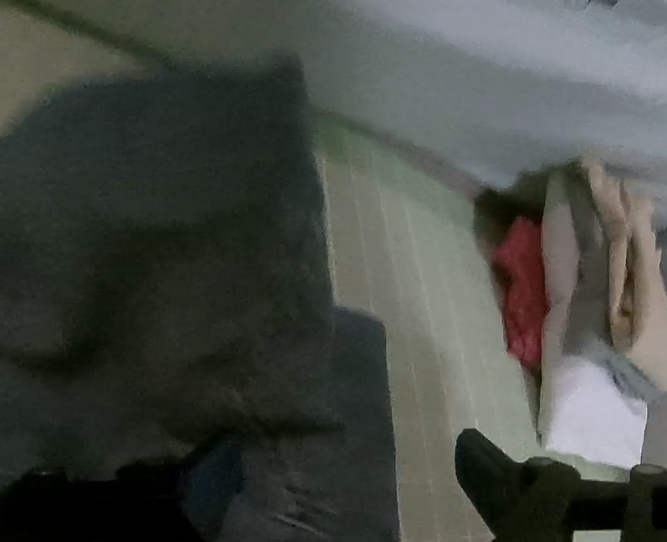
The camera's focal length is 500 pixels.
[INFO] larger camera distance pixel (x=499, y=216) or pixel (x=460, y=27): pixel (x=499, y=216)
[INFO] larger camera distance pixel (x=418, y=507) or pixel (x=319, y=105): pixel (x=319, y=105)
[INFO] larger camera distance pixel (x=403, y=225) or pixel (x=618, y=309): pixel (x=403, y=225)
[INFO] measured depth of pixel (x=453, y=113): 50cm
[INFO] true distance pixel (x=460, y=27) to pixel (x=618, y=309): 33cm
